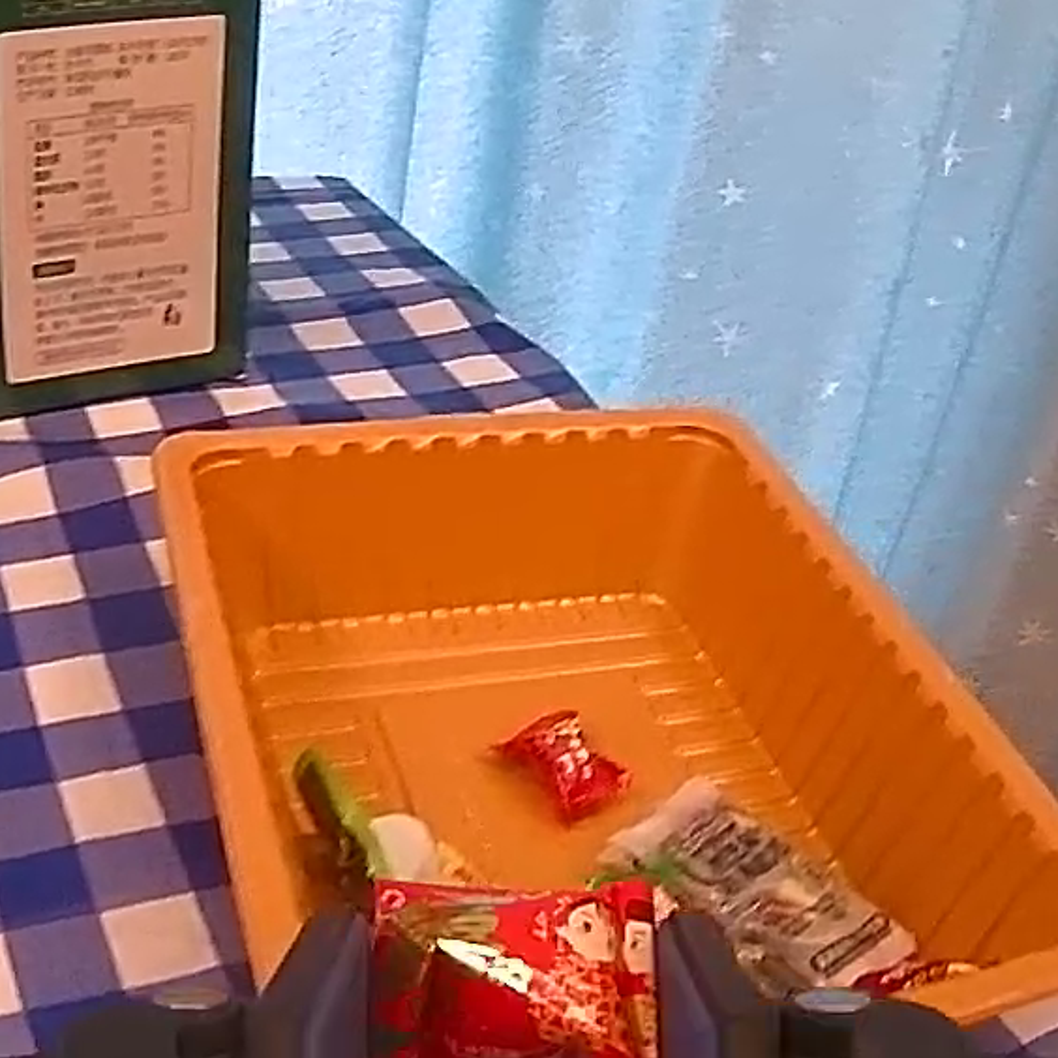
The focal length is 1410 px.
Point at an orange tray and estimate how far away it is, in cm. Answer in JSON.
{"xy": [392, 601], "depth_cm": 49.0}
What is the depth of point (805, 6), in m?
0.866
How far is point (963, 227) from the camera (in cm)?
100.9
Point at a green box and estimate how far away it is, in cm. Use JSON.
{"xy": [81, 25], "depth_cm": 48.5}
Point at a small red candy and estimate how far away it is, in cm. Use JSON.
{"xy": [550, 743], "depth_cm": 42.4}
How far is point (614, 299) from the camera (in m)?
0.996
